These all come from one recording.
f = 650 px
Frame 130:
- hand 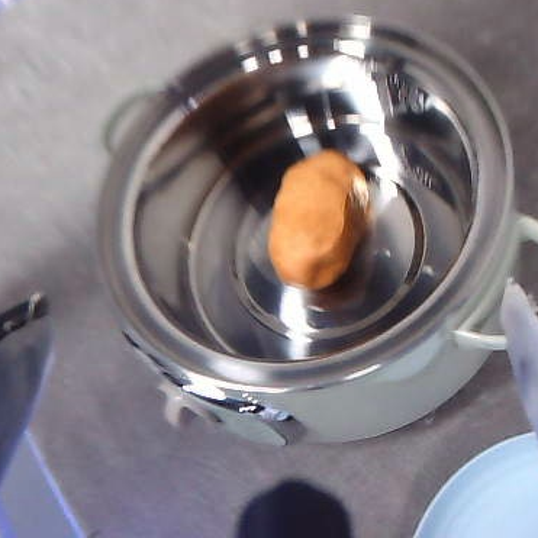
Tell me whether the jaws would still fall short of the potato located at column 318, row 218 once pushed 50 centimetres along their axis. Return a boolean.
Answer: false
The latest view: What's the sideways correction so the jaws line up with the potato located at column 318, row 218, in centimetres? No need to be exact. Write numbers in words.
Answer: right: two centimetres
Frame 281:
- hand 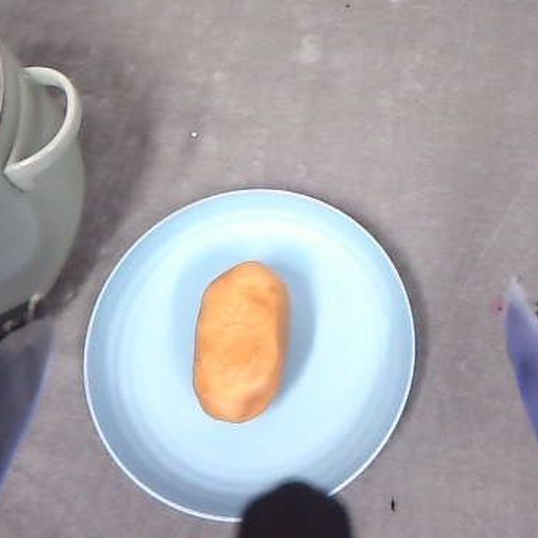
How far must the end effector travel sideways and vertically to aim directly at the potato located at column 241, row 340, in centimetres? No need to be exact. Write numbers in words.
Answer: left: two centimetres / down: fourteen centimetres
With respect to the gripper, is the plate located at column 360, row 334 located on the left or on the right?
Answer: right
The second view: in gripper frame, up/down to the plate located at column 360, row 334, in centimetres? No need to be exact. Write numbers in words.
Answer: down: sixteen centimetres
